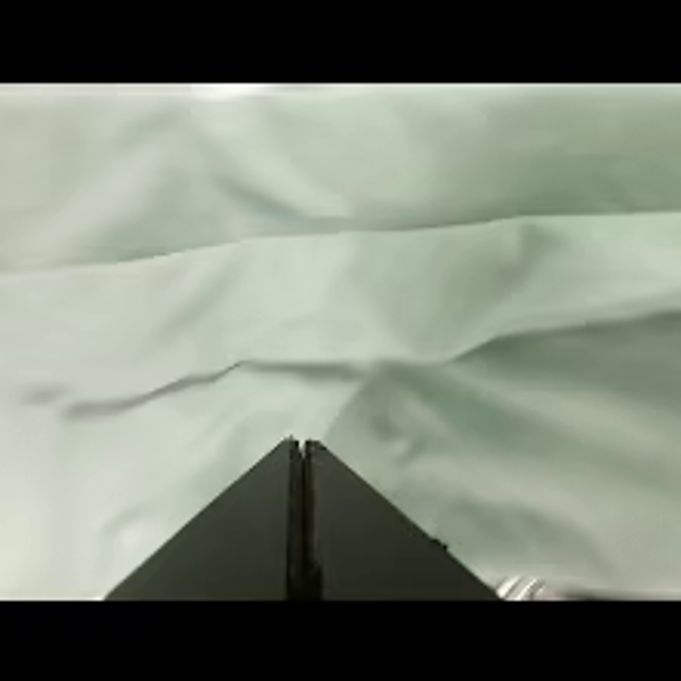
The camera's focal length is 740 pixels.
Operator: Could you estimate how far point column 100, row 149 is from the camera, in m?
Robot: I'd estimate 0.227 metres.
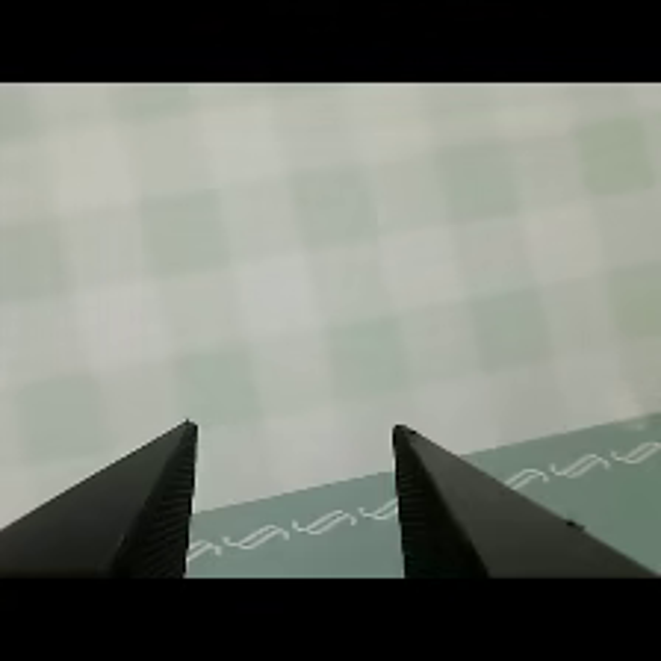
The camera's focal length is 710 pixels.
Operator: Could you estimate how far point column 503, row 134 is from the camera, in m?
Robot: I'd estimate 0.378 metres.
